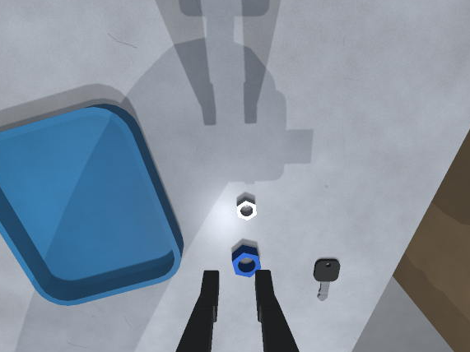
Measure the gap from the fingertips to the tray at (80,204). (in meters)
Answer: 0.130 metres
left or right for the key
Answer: right
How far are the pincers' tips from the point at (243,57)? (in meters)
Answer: 0.124 metres
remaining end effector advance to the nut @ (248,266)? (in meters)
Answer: 0.079 metres
